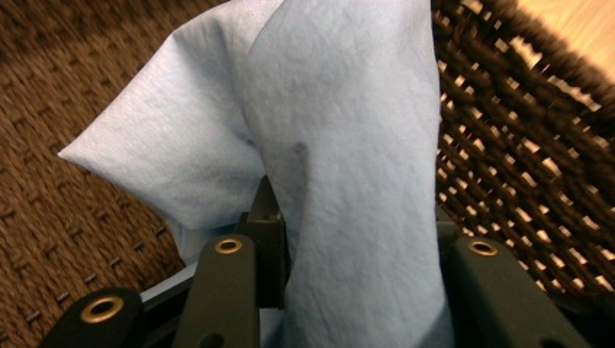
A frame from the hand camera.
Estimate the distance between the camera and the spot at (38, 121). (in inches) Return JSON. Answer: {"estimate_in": 7.0}
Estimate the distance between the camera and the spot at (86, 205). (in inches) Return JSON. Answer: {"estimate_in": 6.5}
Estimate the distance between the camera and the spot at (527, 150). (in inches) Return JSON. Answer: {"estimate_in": 5.5}
